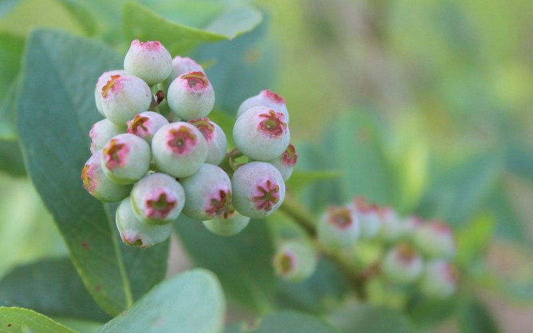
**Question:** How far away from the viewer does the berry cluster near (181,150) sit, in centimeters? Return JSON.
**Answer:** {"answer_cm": 16.3}

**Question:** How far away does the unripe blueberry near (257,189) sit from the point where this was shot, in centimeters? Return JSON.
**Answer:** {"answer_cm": 17.2}

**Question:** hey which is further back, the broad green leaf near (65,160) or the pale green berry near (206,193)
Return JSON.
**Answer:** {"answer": "broad green leaf"}

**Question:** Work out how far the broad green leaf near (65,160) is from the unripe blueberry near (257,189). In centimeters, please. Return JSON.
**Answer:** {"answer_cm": 5.7}

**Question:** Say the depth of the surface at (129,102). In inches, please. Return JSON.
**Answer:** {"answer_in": 6.8}

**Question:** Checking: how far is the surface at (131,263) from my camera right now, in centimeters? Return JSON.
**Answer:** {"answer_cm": 21.3}

